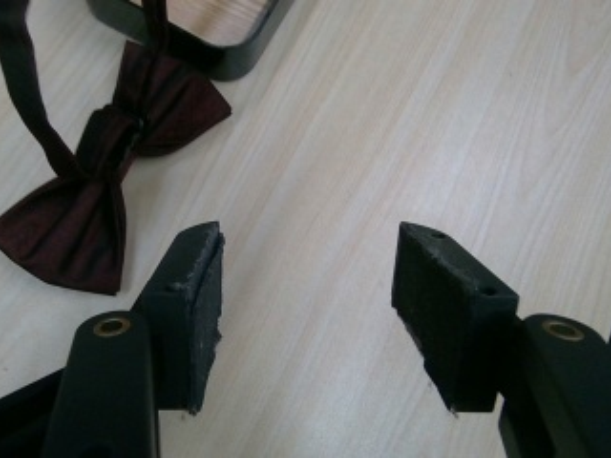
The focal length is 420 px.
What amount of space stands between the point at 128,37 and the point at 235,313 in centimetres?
15.1

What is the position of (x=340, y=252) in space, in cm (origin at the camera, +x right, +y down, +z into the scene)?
(1.7, 1.2, 20.7)

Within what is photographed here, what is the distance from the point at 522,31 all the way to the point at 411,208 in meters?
0.132

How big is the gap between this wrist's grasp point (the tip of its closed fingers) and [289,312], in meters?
0.089

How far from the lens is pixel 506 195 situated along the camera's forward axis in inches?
9.04

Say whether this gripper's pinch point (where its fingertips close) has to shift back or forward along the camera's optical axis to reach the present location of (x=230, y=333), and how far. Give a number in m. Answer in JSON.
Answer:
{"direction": "forward", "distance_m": 0.075}

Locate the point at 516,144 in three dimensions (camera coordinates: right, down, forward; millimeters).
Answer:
(115, -47, 237)

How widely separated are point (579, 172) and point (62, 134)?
0.273 meters

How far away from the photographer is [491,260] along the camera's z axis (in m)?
0.221

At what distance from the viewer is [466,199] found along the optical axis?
225mm

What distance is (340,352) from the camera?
0.197m

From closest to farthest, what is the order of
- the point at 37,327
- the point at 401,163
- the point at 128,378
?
the point at 128,378 < the point at 37,327 < the point at 401,163

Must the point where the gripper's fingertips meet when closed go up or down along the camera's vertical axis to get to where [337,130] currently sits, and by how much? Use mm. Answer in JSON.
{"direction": "up", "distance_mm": 59}

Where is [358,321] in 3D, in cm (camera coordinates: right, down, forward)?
(2.5, 4.5, 20.2)

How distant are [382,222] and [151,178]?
0.382 ft

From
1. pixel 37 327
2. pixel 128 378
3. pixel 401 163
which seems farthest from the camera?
pixel 401 163

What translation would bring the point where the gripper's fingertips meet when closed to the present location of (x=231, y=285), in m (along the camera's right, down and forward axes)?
(-0.035, 0.019, 0.080)

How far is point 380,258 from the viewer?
0.688 ft

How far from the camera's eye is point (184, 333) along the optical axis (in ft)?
0.238

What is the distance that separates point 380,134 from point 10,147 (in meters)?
0.184

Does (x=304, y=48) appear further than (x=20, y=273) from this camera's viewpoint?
Yes

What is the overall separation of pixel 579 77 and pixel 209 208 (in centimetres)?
22.7

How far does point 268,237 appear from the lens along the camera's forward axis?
20.1 cm

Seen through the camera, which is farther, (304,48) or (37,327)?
(304,48)

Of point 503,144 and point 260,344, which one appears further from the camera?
point 503,144

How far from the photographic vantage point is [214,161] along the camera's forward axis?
0.203m

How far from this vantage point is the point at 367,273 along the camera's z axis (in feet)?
0.680
